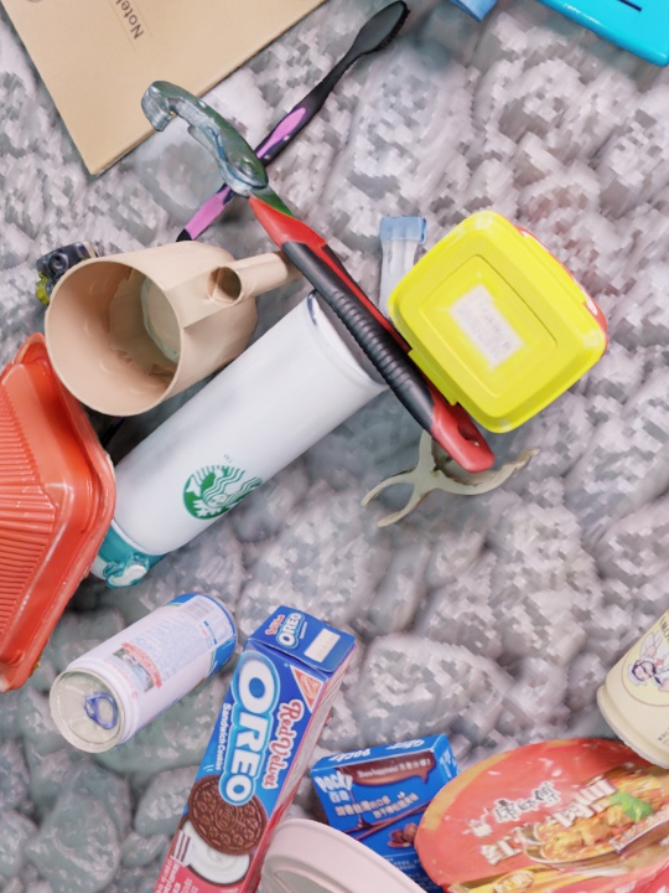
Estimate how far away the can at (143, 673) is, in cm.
67.3
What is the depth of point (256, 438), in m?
0.622
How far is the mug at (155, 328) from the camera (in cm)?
62.5
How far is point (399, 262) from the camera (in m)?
0.598
